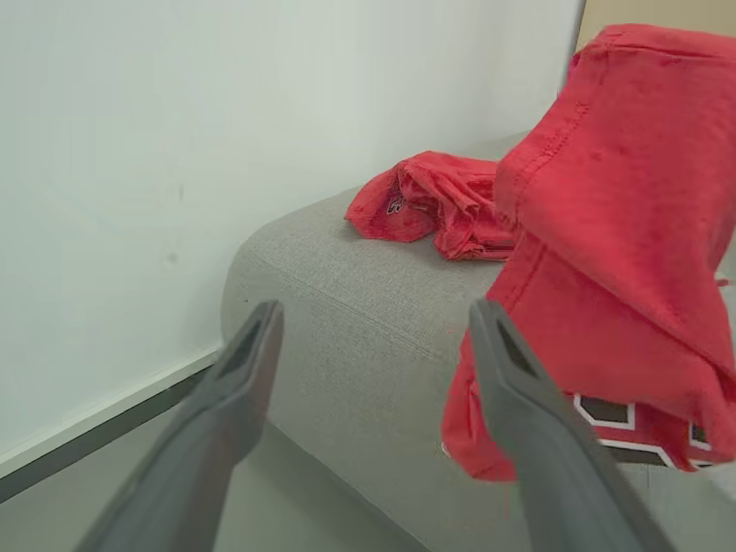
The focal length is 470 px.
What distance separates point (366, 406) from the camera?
472 millimetres

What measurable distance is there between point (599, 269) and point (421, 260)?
1.057ft

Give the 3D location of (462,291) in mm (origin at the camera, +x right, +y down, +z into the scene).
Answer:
(97, 16, 476)

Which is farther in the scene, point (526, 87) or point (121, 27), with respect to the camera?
point (526, 87)

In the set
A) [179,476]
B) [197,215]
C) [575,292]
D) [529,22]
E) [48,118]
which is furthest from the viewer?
[529,22]

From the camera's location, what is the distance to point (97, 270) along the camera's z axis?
1.974ft

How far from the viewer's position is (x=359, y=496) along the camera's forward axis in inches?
22.17

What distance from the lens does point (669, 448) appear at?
19.9 centimetres

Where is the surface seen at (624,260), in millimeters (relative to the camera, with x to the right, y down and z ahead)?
(110, -7, 198)

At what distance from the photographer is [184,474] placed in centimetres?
6.9

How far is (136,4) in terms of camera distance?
53.7 cm

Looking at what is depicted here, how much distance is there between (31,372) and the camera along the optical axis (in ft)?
1.900

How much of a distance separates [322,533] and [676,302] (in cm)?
55.5

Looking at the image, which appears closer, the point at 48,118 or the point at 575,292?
the point at 575,292

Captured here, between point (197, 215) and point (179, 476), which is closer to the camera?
point (179, 476)

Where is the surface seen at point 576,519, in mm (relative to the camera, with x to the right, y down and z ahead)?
(30, 34, 63)

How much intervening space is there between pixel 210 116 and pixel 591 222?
576mm

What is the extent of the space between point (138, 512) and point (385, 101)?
3.022ft

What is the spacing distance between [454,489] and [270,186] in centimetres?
54.3

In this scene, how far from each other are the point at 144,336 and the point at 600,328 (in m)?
0.650

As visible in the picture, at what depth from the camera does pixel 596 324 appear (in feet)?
0.669

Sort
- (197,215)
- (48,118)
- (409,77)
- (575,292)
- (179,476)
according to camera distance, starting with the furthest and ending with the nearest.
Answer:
(409,77) → (197,215) → (48,118) → (575,292) → (179,476)

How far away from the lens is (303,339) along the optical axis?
516mm
